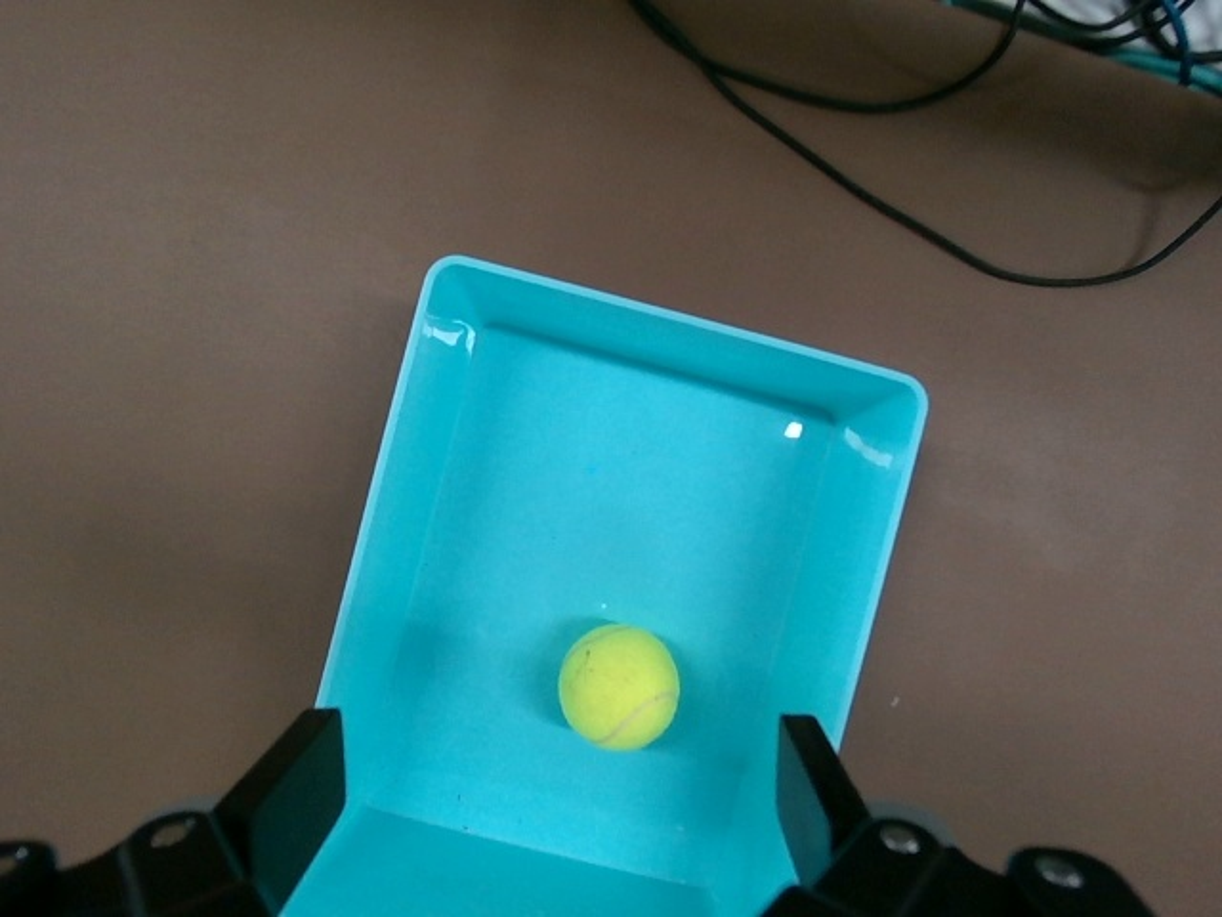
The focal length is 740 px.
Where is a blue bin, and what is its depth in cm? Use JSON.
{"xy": [600, 457], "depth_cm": 43.9}
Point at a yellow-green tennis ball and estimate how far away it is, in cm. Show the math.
Position in the image: (617, 673)
Opposite edges: (619, 625), (619, 749)
Size in pixels = 749 - 625 = 124 px
Actual size ≈ 6.4 cm
Depth = focal length × actual size / size in pixels = 740 × 6.4 / 124 = 38.2 cm
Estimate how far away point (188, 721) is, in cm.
43.0
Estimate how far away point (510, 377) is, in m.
0.438
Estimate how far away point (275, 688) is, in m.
0.432
